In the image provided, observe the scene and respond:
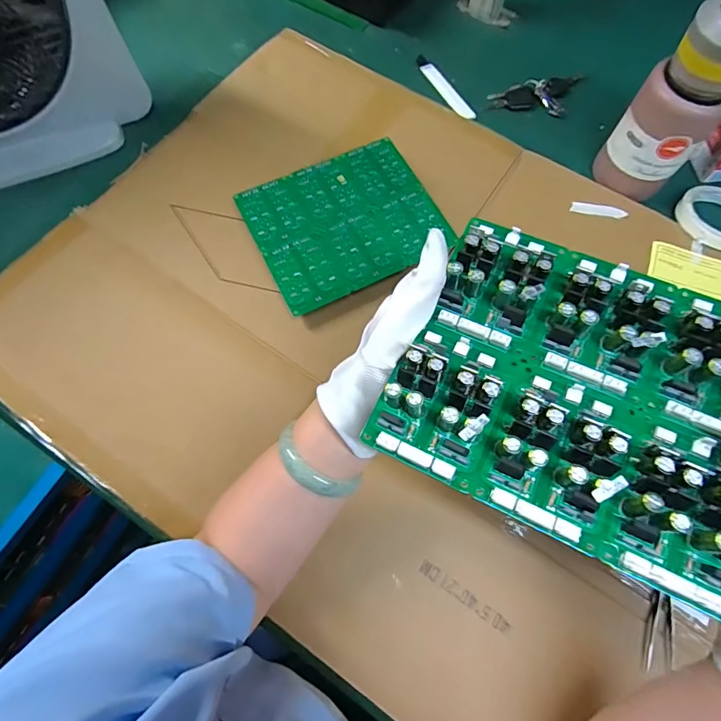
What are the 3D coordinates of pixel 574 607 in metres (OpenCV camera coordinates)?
(0.194, 0.223, 0.390)

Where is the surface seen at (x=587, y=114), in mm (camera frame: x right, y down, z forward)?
(318, -343, 593)

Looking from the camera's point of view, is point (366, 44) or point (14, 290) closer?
point (14, 290)

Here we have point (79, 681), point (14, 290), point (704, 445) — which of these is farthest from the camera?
point (14, 290)

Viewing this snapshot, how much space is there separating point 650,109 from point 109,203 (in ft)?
2.043

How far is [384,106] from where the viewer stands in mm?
587

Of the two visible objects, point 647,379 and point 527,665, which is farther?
point 527,665

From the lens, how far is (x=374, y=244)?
488 mm

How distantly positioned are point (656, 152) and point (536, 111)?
185mm

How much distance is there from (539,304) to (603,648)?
12.82 inches

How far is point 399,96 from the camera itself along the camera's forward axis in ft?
1.929

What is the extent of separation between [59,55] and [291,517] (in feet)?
1.813

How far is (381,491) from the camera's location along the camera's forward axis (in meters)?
0.410

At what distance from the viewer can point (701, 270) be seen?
49.9cm

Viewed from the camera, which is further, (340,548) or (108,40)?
(108,40)

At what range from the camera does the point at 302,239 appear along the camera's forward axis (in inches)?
19.30

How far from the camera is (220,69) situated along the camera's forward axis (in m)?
0.638

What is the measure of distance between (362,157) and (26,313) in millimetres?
419

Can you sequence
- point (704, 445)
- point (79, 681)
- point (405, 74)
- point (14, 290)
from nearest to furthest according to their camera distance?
point (79, 681) → point (704, 445) → point (14, 290) → point (405, 74)

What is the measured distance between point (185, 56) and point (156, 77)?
6.2cm

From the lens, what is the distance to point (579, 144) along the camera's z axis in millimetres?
565

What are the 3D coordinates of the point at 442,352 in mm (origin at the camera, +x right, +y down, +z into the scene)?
(51, -5, 271)

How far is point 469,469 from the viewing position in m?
0.245
